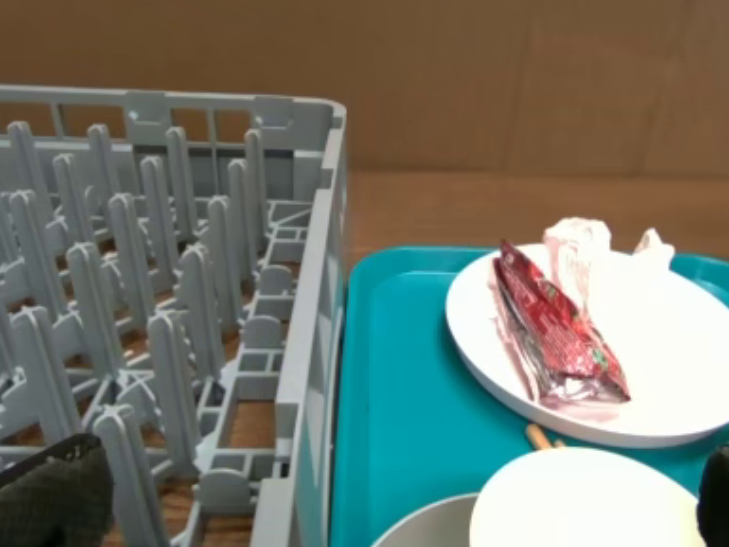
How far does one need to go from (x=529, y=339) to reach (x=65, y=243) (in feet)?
1.05

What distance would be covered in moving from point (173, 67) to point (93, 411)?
1.196 ft

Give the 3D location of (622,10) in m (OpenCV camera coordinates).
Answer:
(0.234, -0.239, 0.533)

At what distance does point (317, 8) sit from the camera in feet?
1.75

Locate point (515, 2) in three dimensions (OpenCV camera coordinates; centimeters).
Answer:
(13.5, -24.1, 53.0)

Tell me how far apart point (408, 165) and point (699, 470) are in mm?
400

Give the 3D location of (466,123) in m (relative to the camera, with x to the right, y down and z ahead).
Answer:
(0.101, -0.147, 0.593)

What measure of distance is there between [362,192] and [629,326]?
273mm

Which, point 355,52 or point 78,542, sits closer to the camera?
point 78,542

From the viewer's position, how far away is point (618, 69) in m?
0.56

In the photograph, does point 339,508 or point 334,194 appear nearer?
point 339,508

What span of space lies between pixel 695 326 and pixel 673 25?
1.020ft

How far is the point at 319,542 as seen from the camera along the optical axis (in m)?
0.23

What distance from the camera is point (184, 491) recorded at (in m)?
0.29

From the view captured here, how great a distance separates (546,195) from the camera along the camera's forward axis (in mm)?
580

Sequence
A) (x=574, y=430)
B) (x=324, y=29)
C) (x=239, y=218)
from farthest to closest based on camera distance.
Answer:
(x=324, y=29) > (x=239, y=218) > (x=574, y=430)

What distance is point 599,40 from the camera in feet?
1.80

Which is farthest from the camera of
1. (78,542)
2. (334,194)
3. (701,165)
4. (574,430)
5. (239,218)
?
(701,165)

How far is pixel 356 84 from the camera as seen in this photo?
22.53 inches

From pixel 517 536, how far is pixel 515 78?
48.3 cm

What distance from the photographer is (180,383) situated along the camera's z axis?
260 millimetres

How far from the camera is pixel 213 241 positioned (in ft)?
1.12

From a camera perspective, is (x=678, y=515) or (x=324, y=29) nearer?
(x=678, y=515)
